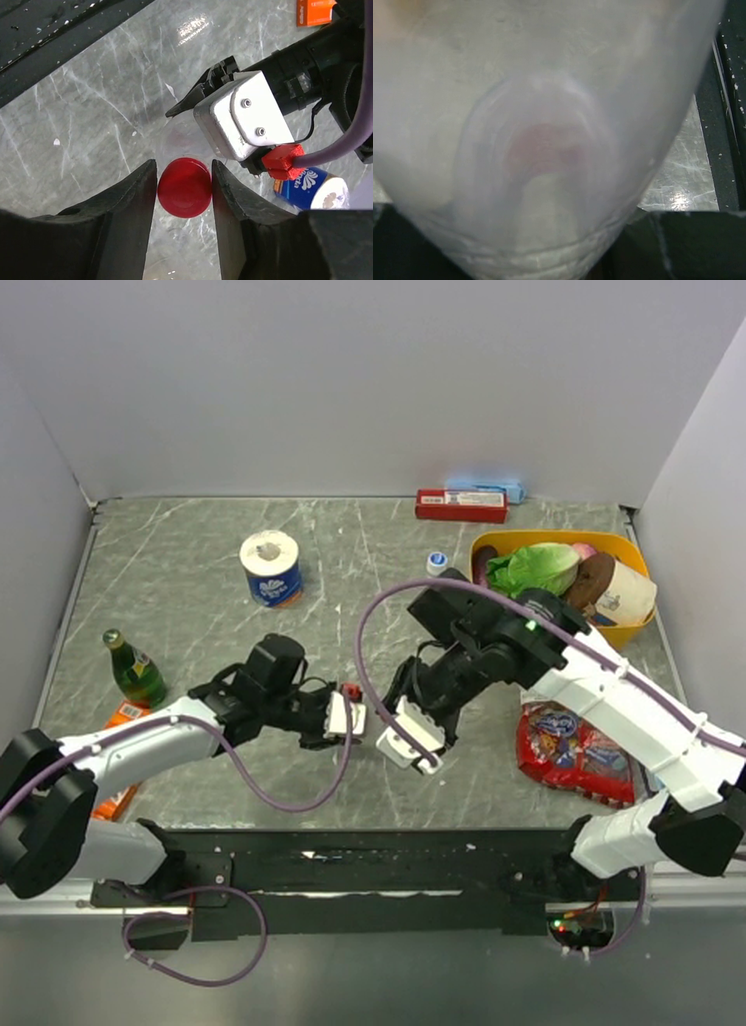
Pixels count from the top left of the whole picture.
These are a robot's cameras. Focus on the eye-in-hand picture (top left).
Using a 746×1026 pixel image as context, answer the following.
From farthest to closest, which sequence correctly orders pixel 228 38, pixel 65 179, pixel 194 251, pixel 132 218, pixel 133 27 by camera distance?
pixel 194 251 > pixel 228 38 > pixel 65 179 > pixel 133 27 > pixel 132 218

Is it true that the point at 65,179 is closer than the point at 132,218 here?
No

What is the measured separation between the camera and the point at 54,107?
332 millimetres

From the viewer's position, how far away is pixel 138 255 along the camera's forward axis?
105mm

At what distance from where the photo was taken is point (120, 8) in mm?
335

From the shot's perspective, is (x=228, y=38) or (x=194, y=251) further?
(x=194, y=251)

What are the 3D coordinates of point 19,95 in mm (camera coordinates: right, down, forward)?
(-205, -54, 312)

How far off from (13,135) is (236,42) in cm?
35.3

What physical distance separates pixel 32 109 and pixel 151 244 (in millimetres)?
303

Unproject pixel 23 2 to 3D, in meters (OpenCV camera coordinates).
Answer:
(-0.184, -0.154, 0.285)

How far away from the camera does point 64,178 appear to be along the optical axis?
36.6 centimetres

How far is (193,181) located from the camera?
0.14m

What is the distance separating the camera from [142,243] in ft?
0.37

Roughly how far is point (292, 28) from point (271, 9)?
2.39 inches

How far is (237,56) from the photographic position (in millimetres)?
427

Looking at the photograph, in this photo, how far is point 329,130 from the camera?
59.7 centimetres

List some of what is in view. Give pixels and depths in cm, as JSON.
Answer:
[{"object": "red bottle cap", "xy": [185, 188], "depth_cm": 14.4}]

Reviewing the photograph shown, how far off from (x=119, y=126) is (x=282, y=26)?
0.34m
